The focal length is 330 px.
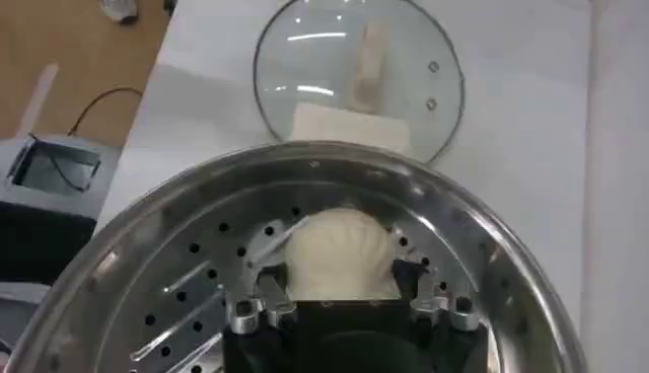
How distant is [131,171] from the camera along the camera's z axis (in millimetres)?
393

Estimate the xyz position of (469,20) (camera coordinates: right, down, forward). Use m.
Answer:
(0.210, -0.252, 0.485)

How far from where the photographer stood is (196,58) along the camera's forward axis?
0.434 m

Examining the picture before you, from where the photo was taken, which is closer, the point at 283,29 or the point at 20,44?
the point at 283,29

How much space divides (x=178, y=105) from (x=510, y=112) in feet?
1.464

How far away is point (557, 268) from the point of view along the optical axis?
0.418 metres

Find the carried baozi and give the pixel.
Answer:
(338, 255)

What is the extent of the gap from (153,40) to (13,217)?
0.796m

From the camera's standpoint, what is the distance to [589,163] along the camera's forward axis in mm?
454

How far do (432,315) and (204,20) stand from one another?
0.473m

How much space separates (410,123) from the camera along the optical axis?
43.6cm

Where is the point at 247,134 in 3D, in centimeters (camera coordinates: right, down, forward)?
(-10.0, -7.2, 41.7)

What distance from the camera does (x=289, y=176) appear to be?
224 mm

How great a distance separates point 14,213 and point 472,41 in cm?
93.3

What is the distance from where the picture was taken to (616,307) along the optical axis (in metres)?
0.378

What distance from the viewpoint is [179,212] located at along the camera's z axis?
7.98 inches

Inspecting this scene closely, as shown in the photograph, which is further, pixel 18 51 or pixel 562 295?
pixel 18 51

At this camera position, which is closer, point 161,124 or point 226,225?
point 226,225
